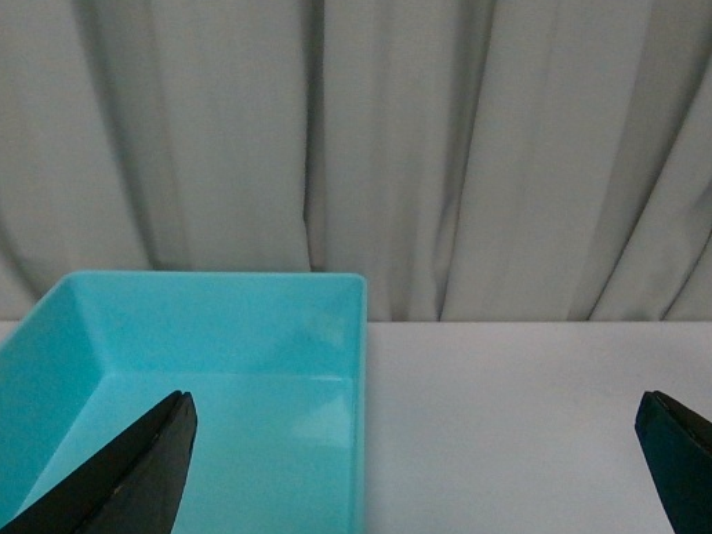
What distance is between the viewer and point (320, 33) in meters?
0.403

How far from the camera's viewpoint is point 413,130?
433 mm

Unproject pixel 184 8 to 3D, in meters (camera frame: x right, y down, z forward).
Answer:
(-0.117, -0.176, 0.379)

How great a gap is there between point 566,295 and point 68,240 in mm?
464

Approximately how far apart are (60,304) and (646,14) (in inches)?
18.89

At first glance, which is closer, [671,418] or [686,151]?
[671,418]

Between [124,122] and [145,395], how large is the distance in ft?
0.735

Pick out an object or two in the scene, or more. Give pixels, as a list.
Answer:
- teal bin [214, 341]

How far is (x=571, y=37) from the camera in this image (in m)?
0.388

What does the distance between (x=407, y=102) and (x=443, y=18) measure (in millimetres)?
63

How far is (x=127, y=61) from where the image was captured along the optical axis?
417mm

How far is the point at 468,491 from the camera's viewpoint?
1.247 feet

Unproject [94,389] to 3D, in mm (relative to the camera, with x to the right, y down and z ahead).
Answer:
(-221, 104, 462)

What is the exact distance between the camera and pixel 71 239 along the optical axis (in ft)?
1.584

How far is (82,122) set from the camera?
421 millimetres

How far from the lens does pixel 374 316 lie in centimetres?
55.2

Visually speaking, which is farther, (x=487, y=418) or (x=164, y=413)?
(x=487, y=418)
